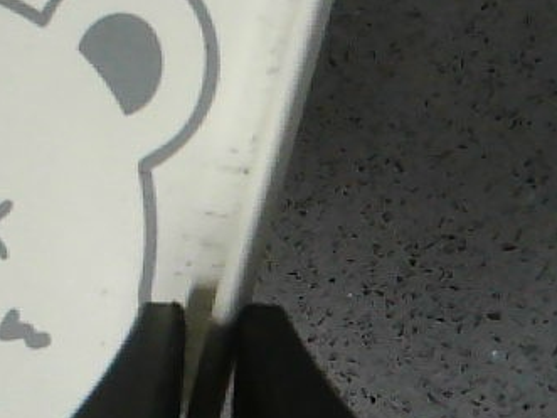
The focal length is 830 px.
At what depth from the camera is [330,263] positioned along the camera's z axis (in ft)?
0.859

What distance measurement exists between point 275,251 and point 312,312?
0.073 ft

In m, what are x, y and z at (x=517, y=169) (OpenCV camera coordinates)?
(0.072, -0.012, 0.256)

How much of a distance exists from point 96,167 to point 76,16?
2.9 cm

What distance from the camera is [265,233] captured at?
131 millimetres

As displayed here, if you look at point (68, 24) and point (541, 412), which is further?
point (541, 412)

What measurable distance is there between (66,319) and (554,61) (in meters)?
0.180

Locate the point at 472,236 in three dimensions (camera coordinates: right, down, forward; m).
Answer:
(0.058, 0.008, 0.254)

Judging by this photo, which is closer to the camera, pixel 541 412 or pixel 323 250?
pixel 541 412

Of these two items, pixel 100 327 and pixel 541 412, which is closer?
pixel 100 327

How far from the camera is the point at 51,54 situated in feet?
0.502

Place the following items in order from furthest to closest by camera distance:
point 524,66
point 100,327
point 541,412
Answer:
point 524,66, point 541,412, point 100,327

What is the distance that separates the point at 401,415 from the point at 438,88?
3.99 inches

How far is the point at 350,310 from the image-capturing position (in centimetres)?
25.7

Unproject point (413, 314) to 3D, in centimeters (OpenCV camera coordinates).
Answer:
(4.0, 3.1, 25.3)

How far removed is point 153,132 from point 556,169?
0.150 meters

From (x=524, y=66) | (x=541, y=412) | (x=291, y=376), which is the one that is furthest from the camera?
(x=524, y=66)

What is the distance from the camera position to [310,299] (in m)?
0.261

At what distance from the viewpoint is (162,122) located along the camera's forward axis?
0.475ft

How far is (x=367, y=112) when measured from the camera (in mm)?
271

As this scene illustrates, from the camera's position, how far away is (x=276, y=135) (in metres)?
0.126

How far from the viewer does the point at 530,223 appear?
0.251 m

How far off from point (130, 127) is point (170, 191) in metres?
0.015
